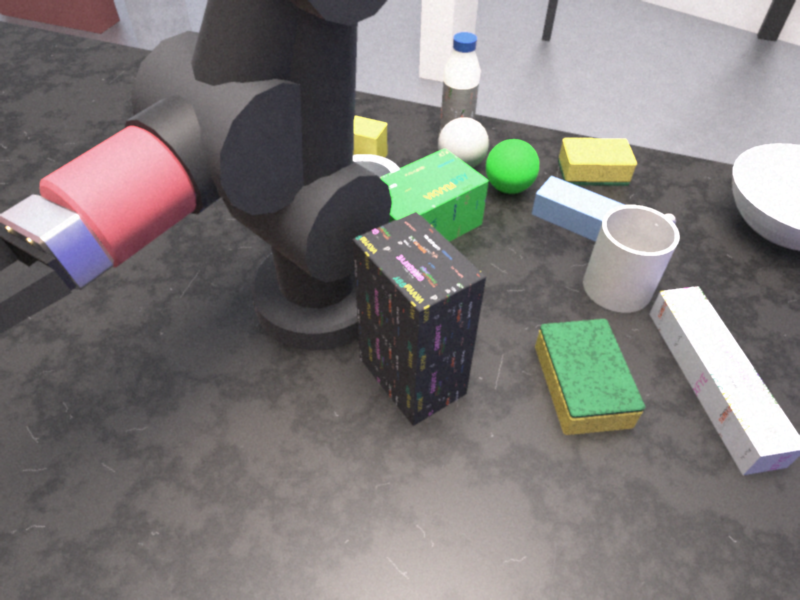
1. The box at 416,314 vs the block at 572,207: is the first one nearer the camera?
yes
2. what is distance of point 375,444 to the camera
Report lengths in millimeters. No need to be exact.
approximately 562 millimeters
3. Tell me which of point 750,322 and the sponge at 596,162 sits nearer to the lens.
point 750,322
4. between point 624,302 and the bottle at 460,80 which is further from camera
the bottle at 460,80
5. Compute the depth of point 115,579 in camera coordinates. Report lengths in millimeters. No need to be exact.
approximately 482 millimeters
6. How far does the camera sit from point 753,373, in millimeters? No need to be exact.
approximately 573 millimeters
